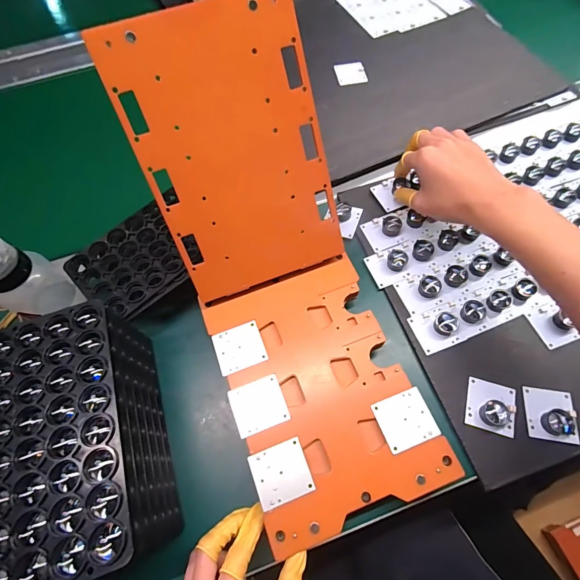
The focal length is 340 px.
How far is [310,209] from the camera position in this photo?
0.34 metres

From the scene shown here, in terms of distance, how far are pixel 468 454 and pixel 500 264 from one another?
0.21m

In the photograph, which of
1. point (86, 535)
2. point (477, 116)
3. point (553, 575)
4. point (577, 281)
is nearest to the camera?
point (86, 535)

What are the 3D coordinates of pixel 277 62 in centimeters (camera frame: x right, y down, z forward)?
(-1.0, -18.9, 28.9)

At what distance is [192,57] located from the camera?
27.4cm

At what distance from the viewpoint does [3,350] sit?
279 mm

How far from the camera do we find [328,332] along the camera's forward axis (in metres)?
0.35

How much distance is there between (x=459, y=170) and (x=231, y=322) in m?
0.27

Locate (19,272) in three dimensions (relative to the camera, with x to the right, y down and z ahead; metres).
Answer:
(-0.256, -0.015, 0.325)

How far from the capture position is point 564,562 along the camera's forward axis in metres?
0.68

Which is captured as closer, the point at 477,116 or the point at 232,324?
the point at 232,324

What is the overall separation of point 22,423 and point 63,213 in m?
0.77

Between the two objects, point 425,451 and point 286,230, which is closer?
point 425,451

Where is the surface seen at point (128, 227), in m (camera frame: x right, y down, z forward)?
(-0.183, -0.070, 0.390)

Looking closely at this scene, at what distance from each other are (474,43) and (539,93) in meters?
0.14

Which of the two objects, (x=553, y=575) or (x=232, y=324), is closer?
(x=232, y=324)

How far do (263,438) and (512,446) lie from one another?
9.19 inches

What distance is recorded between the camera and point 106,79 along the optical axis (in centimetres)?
26.4

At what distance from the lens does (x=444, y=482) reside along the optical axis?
28.0cm

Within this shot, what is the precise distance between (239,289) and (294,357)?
91 mm

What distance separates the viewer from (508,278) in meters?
0.39

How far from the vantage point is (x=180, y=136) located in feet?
0.95

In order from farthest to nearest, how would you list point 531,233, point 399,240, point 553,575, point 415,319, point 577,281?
1. point 553,575
2. point 399,240
3. point 415,319
4. point 531,233
5. point 577,281
